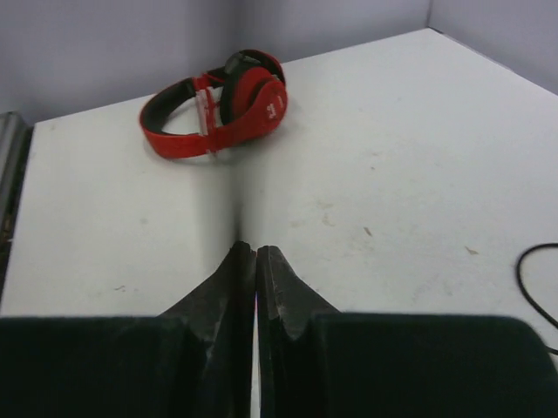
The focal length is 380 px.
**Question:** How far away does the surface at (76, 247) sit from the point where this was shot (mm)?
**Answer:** roughly 379 mm

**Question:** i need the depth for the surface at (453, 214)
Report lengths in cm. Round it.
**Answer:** roughly 38 cm

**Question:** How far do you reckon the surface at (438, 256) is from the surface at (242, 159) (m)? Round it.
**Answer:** roughly 0.24 m

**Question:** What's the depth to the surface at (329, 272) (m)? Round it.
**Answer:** roughly 0.34 m

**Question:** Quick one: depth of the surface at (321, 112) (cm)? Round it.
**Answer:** roughly 53 cm

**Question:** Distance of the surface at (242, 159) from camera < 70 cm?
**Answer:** yes

